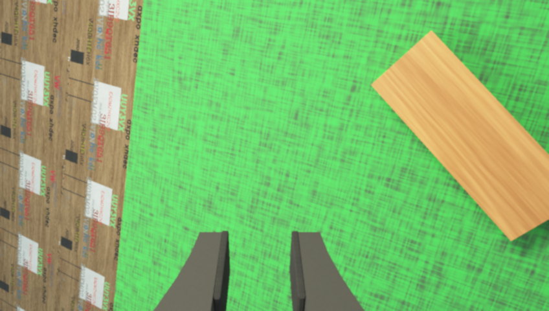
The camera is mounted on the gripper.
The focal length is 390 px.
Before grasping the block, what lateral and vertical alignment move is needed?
In the plane perpendicular to the gripper's axis, the tool must move to align with the block by 10.6 cm right and 0.2 cm up.
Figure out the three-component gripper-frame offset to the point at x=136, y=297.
Seen from the gripper's frame, the fingertips reach the point at x=136, y=297 by moving 11.2 cm left, 18.4 cm down and 14.4 cm forward.
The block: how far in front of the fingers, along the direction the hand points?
The remaining forward travel before the fingers are even with the block is 7.9 cm.
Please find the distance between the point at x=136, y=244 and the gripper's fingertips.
Measured at the fingertips, my distance to the point at x=136, y=244 is 23.4 cm.
